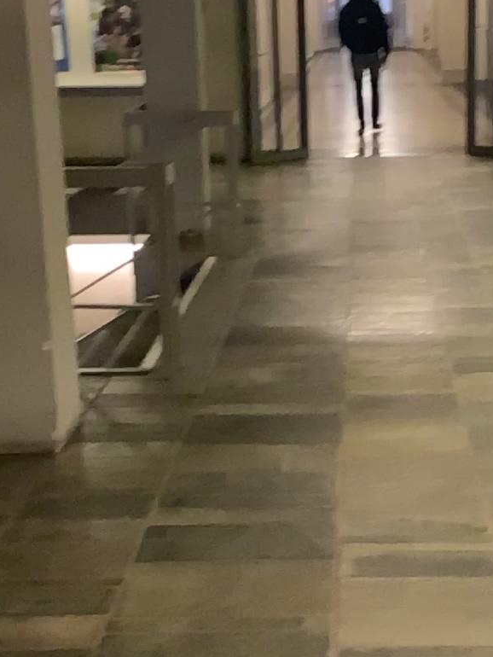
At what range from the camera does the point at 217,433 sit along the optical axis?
4946 millimetres

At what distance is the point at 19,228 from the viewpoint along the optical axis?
4684 mm

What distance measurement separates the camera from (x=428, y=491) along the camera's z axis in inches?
169

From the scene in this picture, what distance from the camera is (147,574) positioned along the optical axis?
3771mm

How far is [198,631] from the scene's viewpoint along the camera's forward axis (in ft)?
11.2
